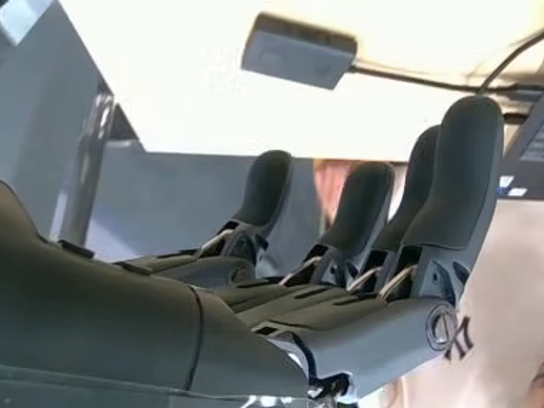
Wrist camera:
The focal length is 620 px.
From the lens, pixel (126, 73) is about 50.0 centimetres away.
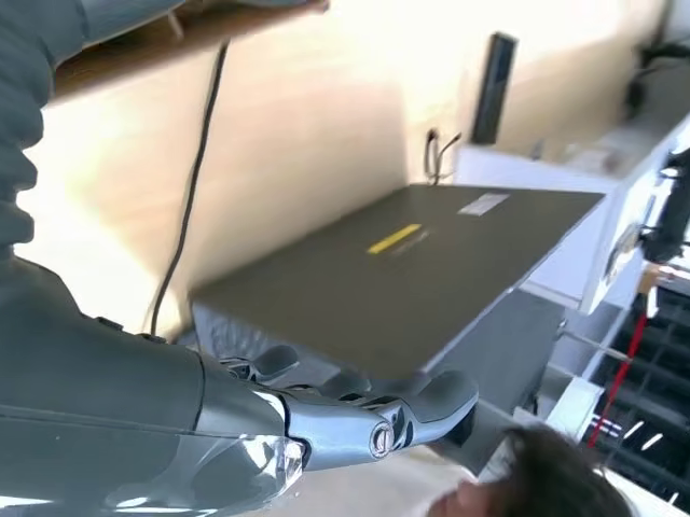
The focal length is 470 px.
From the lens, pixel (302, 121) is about 48.3 centimetres away.
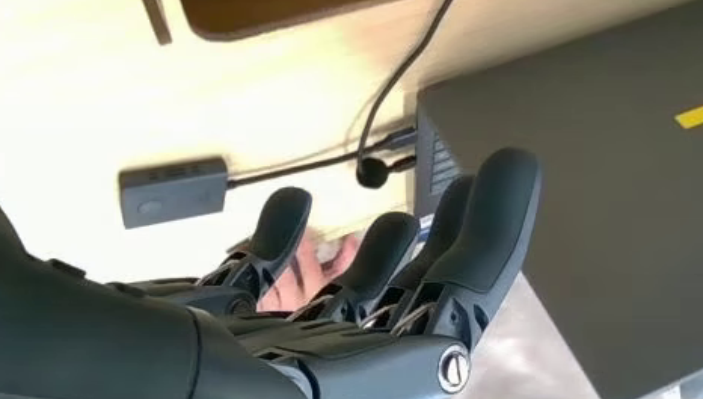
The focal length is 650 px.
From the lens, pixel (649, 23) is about 48.6 centimetres away.
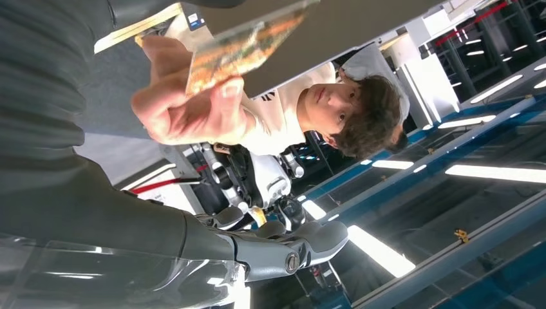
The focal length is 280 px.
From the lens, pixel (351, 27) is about 31.2 centimetres away.
